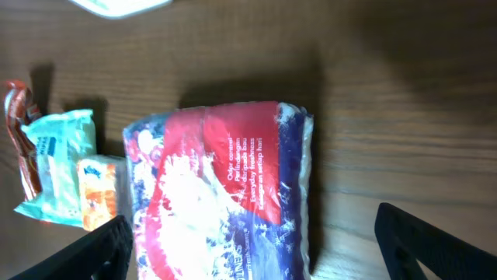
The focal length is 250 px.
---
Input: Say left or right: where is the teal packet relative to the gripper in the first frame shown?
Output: Left
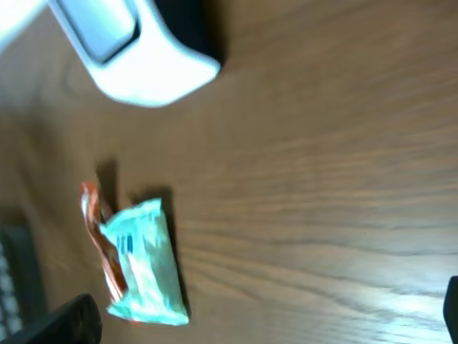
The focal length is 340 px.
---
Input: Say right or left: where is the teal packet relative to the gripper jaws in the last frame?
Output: Left
